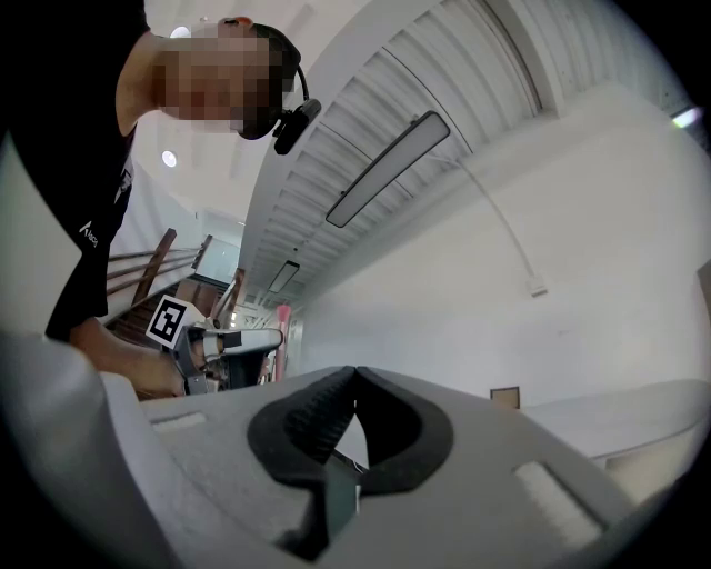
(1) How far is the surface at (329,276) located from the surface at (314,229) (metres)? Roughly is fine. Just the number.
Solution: 0.9
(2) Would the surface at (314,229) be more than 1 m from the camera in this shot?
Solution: Yes
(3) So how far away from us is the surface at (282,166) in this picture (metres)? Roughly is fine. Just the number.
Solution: 1.4
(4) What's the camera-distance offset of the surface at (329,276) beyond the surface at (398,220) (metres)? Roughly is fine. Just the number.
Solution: 1.0
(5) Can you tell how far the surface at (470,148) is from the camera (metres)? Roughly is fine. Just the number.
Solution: 1.2
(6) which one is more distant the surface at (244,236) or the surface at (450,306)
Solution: surface at (244,236)
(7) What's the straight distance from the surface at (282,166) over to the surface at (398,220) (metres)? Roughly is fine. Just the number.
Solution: 1.3
